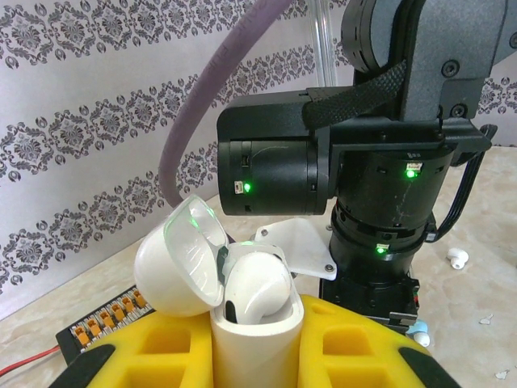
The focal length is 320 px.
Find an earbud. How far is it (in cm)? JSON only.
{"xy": [257, 290], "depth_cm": 6.9}
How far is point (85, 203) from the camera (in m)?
0.492
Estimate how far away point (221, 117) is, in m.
0.166
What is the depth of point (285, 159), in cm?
16.5
